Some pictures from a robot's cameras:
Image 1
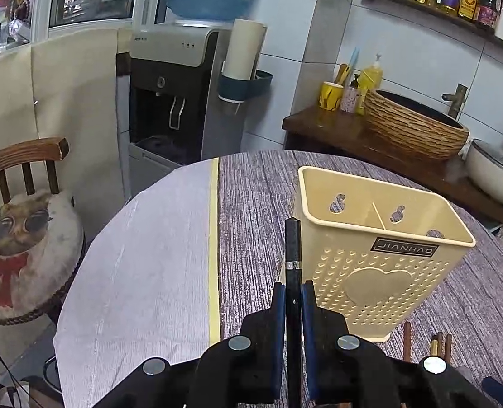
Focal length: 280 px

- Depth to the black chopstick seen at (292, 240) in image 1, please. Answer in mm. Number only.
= 114
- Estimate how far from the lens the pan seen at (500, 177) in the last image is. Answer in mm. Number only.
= 546
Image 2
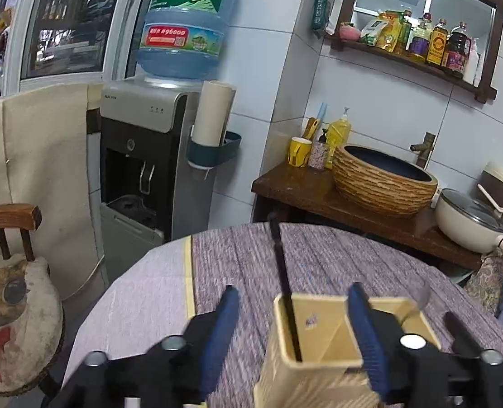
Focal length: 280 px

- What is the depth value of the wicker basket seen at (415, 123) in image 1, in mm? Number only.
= 659
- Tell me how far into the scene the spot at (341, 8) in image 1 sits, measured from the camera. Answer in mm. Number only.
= 836
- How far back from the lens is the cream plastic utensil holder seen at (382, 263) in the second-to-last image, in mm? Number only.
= 174
